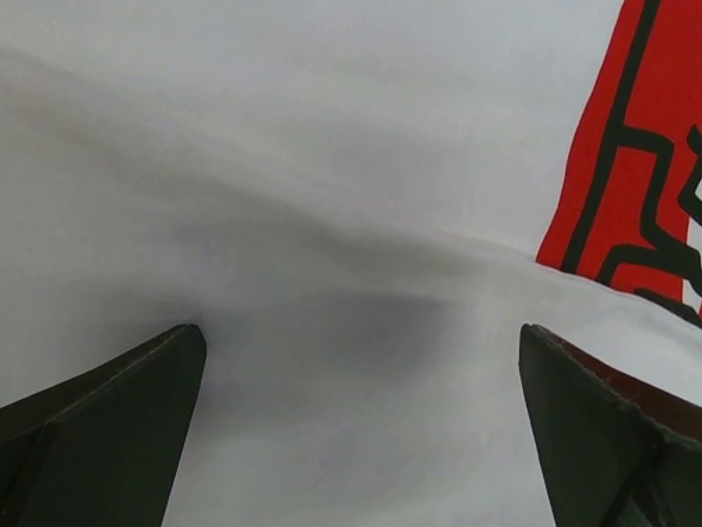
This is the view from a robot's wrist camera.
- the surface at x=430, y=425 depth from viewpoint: 186 mm
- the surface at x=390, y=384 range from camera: 178 mm
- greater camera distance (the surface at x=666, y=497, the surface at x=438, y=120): the surface at x=438, y=120
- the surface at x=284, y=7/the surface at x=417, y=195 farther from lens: the surface at x=417, y=195
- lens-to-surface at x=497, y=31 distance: 159 mm
